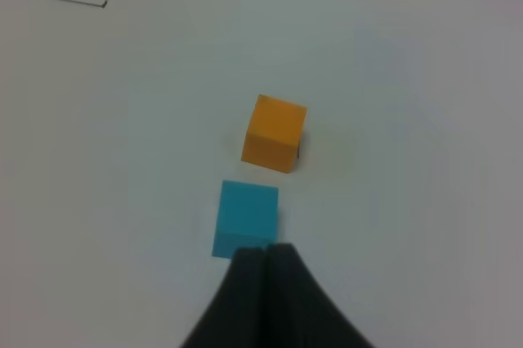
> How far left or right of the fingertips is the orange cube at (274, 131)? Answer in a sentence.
It's 30 mm right.
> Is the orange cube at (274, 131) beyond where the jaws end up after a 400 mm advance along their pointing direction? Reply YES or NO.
NO
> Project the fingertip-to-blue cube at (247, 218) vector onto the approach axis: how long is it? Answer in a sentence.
That'd be 208 mm.
